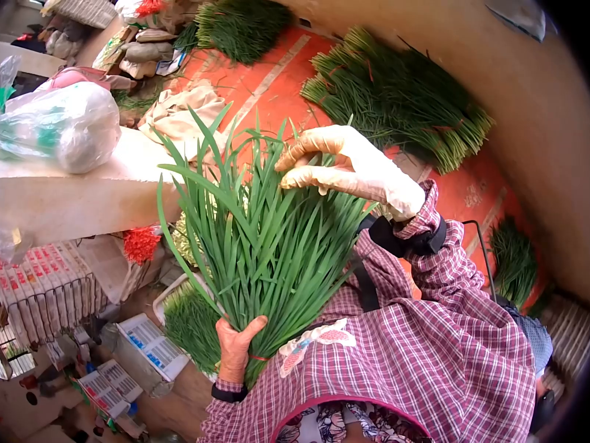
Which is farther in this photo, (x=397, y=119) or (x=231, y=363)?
(x=397, y=119)

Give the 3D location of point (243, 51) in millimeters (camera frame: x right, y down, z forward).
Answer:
(-299, -1117, 1141)

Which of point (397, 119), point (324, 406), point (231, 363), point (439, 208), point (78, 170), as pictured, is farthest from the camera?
point (439, 208)

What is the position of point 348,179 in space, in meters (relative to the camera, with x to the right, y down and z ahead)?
(0.053, -0.042, 0.217)

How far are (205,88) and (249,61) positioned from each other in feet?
1.126

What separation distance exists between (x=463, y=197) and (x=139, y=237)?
1784mm

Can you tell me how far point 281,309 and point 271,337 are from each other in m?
0.066

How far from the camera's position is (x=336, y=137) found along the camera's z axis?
21.4 centimetres

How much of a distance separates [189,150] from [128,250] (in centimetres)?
76.5

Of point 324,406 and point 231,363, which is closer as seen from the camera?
point 324,406

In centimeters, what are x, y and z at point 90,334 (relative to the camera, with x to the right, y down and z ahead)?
(-189.5, 108.5, 126.7)

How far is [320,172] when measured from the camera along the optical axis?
0.726 ft

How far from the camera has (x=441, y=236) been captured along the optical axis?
23.4cm

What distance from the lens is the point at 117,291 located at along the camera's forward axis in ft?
3.579

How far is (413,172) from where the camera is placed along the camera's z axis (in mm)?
1154

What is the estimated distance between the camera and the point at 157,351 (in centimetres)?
132.0

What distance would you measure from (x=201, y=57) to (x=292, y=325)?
1.817 metres

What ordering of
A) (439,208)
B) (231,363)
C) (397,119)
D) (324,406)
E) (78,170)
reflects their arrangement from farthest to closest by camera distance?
1. (439,208)
2. (397,119)
3. (78,170)
4. (231,363)
5. (324,406)

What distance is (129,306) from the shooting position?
149.5cm

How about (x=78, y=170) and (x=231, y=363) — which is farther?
(x=78, y=170)

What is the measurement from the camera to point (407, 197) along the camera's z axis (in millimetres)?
214

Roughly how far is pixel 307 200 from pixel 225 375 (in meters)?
0.318

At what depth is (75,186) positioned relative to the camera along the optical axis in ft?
1.485
